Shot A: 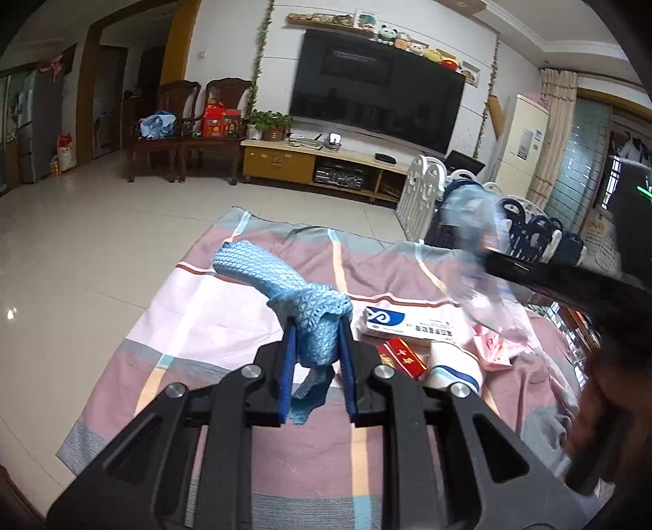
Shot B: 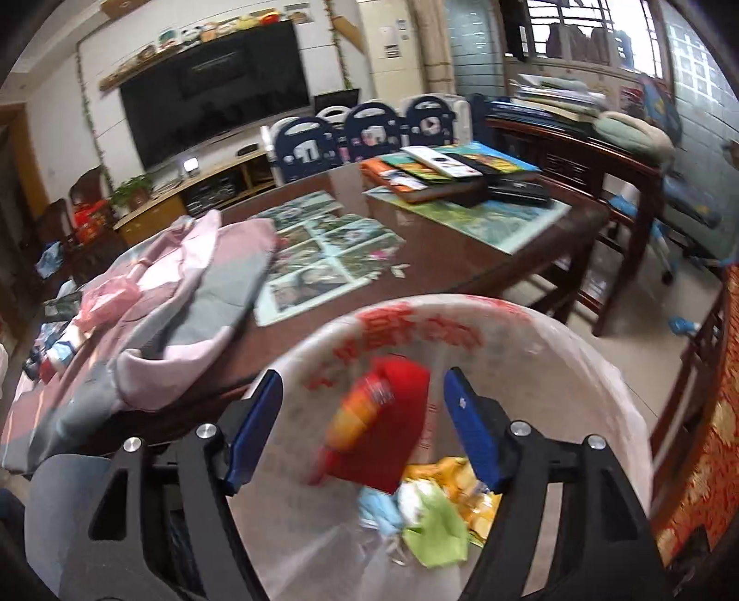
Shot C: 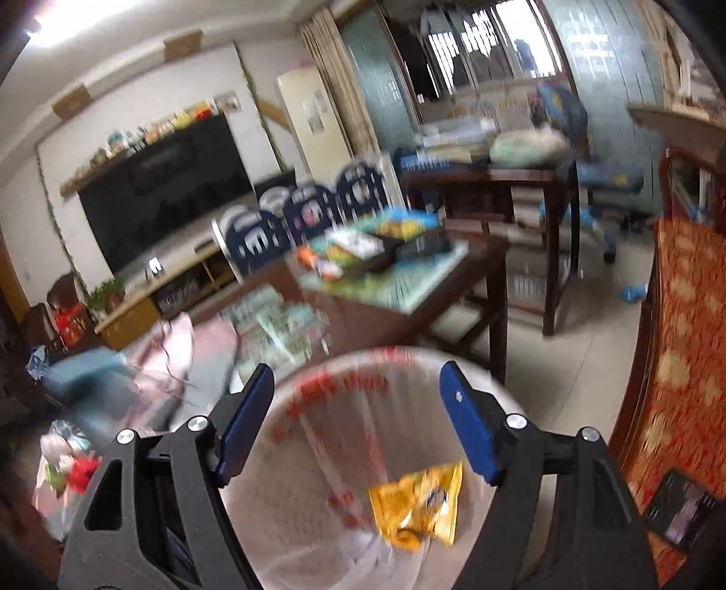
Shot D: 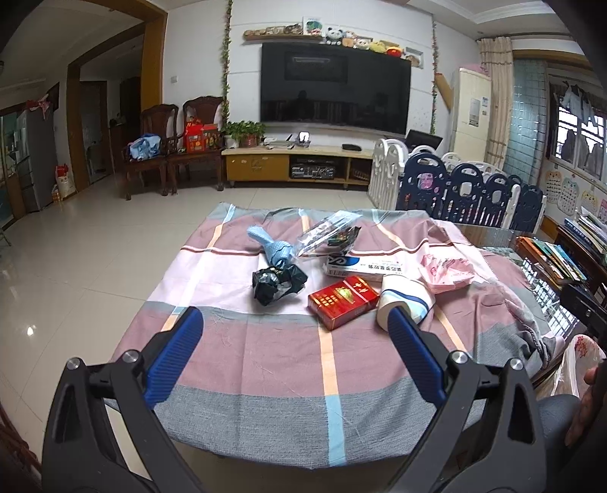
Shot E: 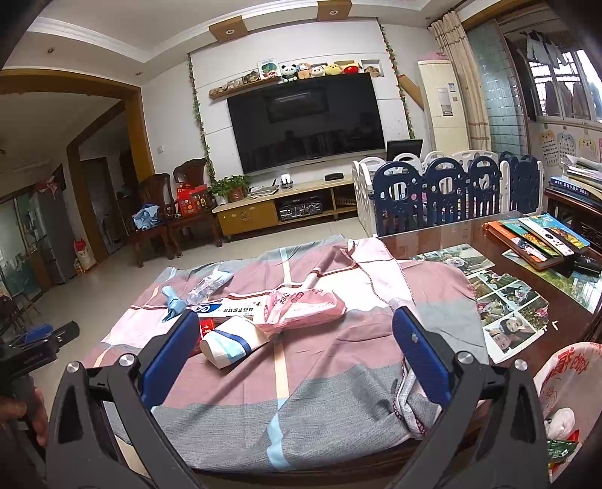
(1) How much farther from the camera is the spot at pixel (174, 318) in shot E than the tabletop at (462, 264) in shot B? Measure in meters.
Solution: 0.15
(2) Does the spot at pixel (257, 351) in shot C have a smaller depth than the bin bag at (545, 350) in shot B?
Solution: no
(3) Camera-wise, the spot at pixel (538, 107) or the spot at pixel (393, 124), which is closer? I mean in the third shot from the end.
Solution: spot at pixel (538, 107)
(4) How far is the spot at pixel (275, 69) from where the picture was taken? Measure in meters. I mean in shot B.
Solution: 1.80
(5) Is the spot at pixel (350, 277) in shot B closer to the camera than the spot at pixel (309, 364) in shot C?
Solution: yes
